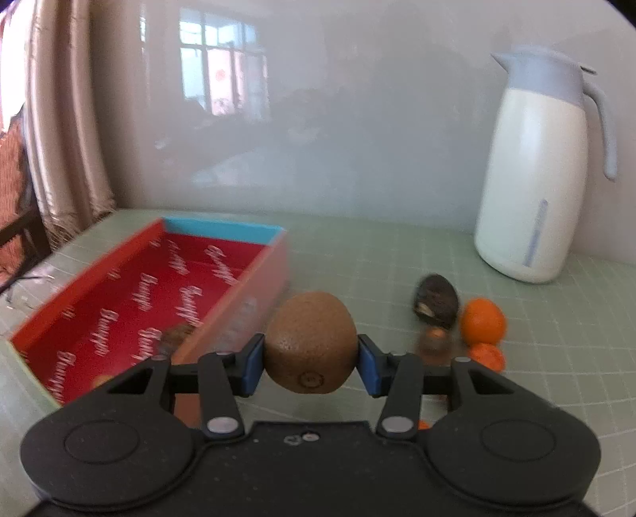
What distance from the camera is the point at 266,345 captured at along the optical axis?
0.388ft

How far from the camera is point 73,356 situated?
0.216 m

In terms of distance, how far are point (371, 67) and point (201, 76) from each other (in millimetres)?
299

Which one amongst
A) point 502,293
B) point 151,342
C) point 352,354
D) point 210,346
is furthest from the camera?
point 502,293

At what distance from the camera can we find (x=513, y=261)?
11.20 inches

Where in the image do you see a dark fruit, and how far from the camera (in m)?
(435,294), 0.243 m

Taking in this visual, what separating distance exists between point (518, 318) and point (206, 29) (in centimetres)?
62.7

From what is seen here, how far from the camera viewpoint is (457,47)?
0.284 m

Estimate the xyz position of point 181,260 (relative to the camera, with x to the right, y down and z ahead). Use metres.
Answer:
(-0.167, -0.013, 0.358)

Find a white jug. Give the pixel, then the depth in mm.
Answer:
(533, 175), 234 mm

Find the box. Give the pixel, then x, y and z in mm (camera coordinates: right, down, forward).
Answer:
(239,290), at (-53, 15, 214)

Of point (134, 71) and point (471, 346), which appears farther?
point (134, 71)

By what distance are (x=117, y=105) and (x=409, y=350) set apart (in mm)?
745

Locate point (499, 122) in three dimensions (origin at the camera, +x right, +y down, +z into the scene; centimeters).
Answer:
(21.5, -16.9, 25.6)

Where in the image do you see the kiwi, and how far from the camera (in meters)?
[311, 342], 0.109 meters

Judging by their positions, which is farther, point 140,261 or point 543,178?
point 140,261

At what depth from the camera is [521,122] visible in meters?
0.224

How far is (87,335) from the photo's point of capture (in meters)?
0.239

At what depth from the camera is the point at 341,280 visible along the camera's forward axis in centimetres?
31.8

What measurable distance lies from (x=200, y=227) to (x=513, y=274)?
14.71 inches

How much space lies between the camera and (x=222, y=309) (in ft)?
0.644
